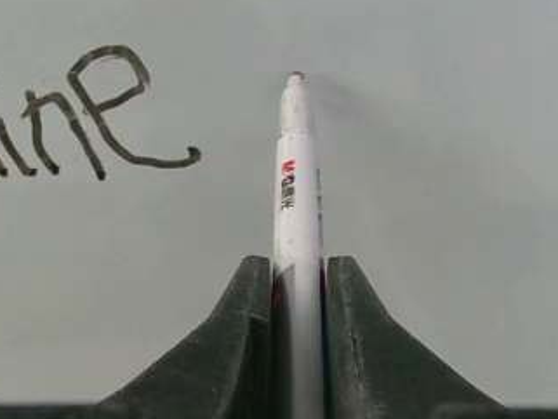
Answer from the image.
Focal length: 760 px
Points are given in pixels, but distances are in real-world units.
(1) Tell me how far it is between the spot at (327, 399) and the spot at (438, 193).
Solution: 156mm
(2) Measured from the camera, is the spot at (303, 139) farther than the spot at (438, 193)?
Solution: no
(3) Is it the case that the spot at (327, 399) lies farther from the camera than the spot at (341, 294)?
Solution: no
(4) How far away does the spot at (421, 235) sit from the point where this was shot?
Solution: 236mm
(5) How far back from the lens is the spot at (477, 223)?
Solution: 235mm
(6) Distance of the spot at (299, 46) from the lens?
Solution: 201mm
